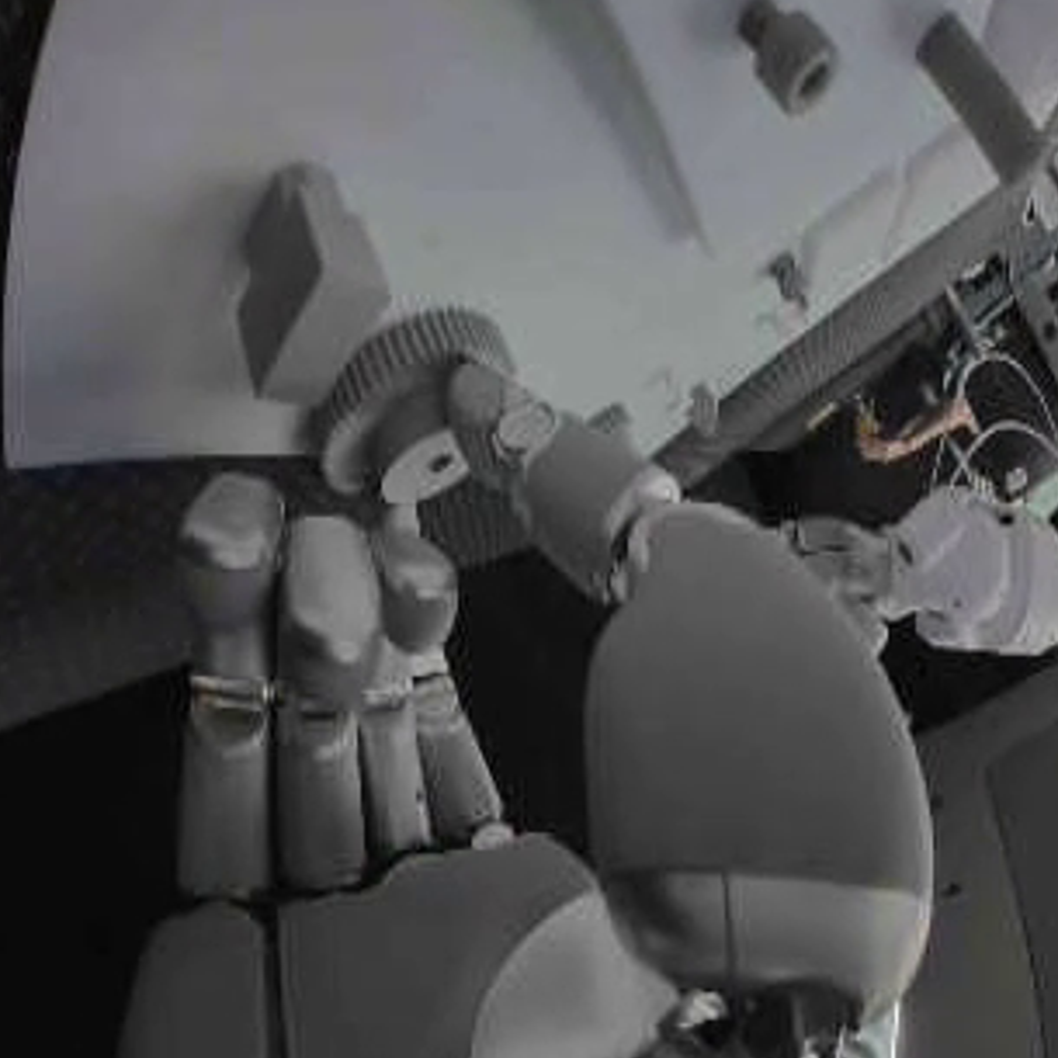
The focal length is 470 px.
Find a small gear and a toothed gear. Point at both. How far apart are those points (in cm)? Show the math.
Small gear: pixel (379, 424), depth ~ 11.6 cm
Toothed gear: pixel (414, 355), depth ~ 10.3 cm
Difference in the image plane ~ 1.5 cm
Depth difference = 11.6 - 10.3 = 1.3 cm
Total distance = sqrt(difference in the image plane**2 + depth difference**2) = sqrt(1.5**2 + 1.3**2) = 2.0 cm
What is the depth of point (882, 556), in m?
0.279
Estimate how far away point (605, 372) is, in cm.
19.2
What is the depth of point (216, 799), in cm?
7.3
